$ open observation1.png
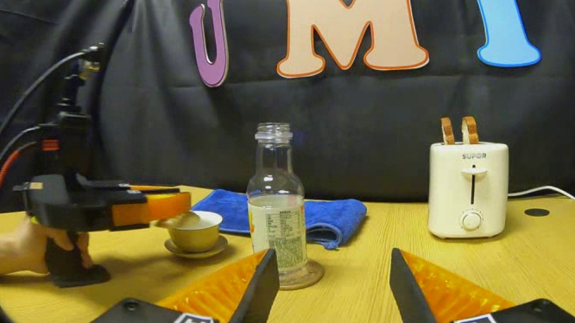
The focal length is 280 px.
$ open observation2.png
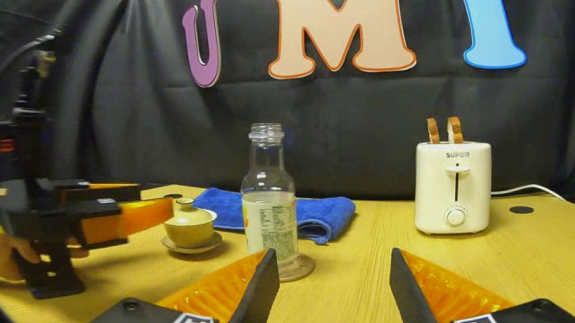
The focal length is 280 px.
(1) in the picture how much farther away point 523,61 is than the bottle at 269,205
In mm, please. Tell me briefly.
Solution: Estimated 145 millimetres.
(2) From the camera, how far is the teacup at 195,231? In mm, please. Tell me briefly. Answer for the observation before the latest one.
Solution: The teacup at 195,231 sits about 352 millimetres away.
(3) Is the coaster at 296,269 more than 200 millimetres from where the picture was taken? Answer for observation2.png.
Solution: Yes
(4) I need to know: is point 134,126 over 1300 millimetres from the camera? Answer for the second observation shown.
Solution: No
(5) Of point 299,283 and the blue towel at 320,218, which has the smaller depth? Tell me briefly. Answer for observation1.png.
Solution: I'd say point 299,283.
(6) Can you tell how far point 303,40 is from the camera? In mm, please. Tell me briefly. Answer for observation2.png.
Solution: About 666 millimetres from the camera.
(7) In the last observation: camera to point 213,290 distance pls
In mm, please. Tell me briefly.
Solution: I'd estimate 109 millimetres.
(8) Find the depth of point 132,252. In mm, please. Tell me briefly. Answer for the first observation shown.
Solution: I'd say 381 millimetres.
